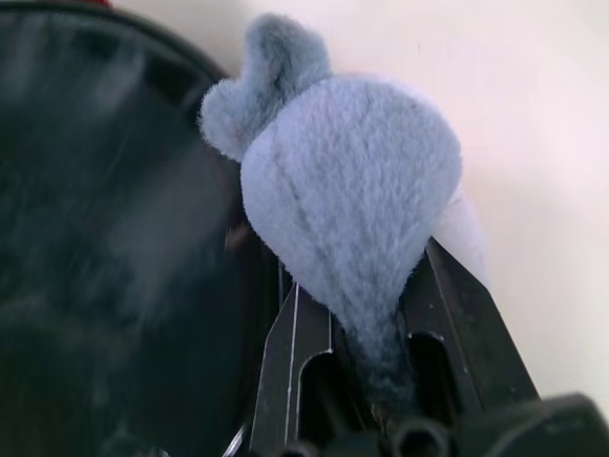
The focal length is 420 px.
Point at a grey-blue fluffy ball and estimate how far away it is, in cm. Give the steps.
Position in the image: (347, 211)
Opposite edges: (277, 255), (454, 134)
Span in pixels = sqrt((454 - 277)^2 + (255 - 134)^2) = 214 px
Physical span: about 3.7 cm
Depth = focal length * physical span / span in pixels = 420 * 3.7 / 214 = 7.3 cm
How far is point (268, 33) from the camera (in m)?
0.081
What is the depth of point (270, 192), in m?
0.070
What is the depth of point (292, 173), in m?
0.069
